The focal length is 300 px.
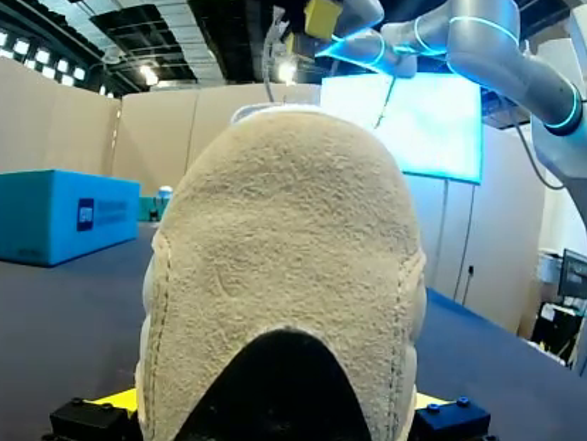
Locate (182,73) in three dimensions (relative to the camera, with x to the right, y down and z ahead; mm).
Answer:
(-1964, -2822, 4828)

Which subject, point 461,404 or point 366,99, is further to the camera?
point 366,99

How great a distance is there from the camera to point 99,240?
0.479 metres

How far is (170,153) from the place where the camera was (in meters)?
2.414

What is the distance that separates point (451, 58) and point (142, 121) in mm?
2727

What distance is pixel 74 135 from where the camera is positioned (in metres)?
2.055

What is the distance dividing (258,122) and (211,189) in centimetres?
2.4

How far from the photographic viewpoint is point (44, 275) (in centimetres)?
28.4

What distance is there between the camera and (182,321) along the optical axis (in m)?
0.068

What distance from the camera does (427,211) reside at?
2.103 m

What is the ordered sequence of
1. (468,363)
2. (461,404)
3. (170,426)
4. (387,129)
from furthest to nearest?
(387,129)
(468,363)
(461,404)
(170,426)

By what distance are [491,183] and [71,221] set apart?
2687mm

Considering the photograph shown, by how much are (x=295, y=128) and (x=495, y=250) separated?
2678 mm

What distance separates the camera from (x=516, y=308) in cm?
210.3

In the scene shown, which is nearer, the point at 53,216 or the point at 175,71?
the point at 53,216

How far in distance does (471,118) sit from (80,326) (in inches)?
71.47

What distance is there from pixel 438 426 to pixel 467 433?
11 millimetres

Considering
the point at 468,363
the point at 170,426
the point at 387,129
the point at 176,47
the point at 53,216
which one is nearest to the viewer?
the point at 170,426

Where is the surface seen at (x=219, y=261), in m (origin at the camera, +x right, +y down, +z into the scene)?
(-0.018, 0.010, 0.072)

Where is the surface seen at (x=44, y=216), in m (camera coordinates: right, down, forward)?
(-0.345, -0.024, 0.315)

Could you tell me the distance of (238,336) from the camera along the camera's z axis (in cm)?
6.5

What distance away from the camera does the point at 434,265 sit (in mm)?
2085

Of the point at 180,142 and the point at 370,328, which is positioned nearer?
the point at 370,328
